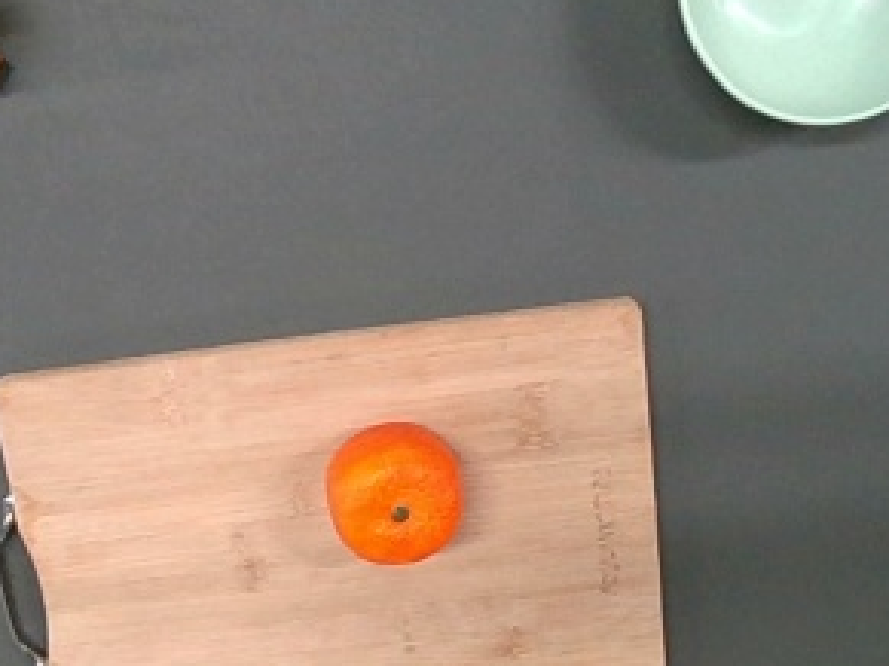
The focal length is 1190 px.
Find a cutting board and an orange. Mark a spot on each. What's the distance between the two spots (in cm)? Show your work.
Cutting board: at (227, 643), depth ≈ 63.2 cm
Orange: at (395, 468), depth ≈ 55.4 cm
Gap in the image plane ≈ 13.0 cm
Depth gap = 63.2 − 55.4 = 7.8 cm
Distance = √(gap in the image plane² + depth gap²) = √(13.0² + 7.8²) = 15.2 cm
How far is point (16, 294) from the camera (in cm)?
60.3
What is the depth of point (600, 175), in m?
0.582
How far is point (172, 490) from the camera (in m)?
0.612
